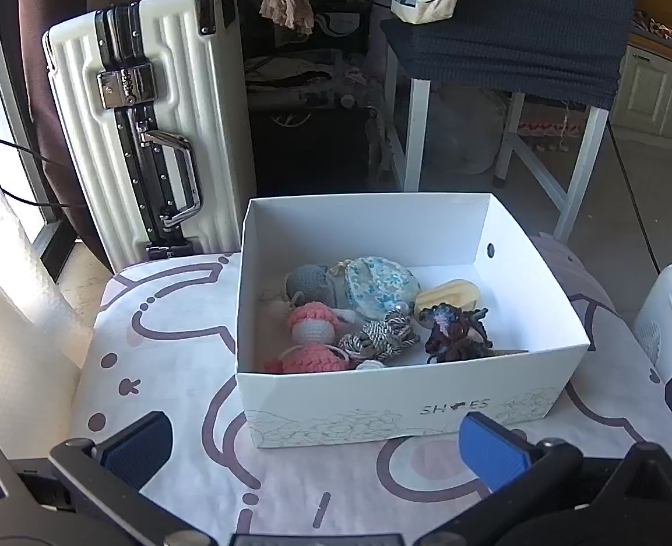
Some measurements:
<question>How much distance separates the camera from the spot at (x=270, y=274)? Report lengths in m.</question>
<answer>about 0.574 m</answer>
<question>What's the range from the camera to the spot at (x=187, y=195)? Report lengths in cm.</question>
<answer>about 55.6 cm</answer>
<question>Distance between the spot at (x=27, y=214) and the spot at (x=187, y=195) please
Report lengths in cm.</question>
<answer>about 28.3 cm</answer>
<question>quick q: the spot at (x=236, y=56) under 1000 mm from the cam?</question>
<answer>yep</answer>
